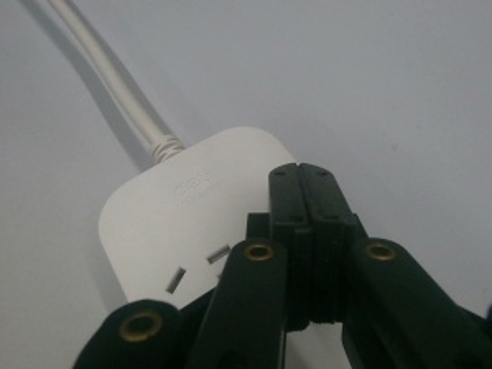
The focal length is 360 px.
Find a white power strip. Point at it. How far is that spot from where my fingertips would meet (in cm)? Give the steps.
Where the fingertips would meet: pixel (287, 192), depth ≈ 11.2 cm
White power strip: pixel (173, 216), depth ≈ 11.4 cm
Ahead = object depth - fingertip depth = 11.4 - 11.2 = 0.2 cm
Right of the fingertips ≈ -3.6 cm
Down from the fingertips ≈ 0.8 cm
Straight-line distance = √(ahead² + right² + down²) = √(0.2² + (-3.6)² + 0.8²) = 3.7 cm
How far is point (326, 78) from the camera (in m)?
0.187
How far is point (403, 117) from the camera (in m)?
0.173
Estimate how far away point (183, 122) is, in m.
0.173
